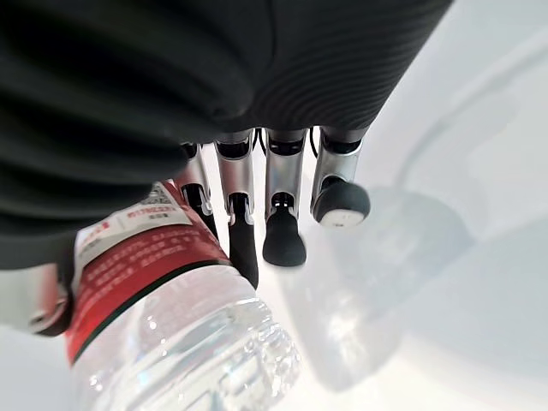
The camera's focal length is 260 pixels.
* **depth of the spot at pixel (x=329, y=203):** 11cm
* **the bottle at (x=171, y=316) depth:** 7cm
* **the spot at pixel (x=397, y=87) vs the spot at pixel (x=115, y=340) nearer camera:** the spot at pixel (x=115, y=340)
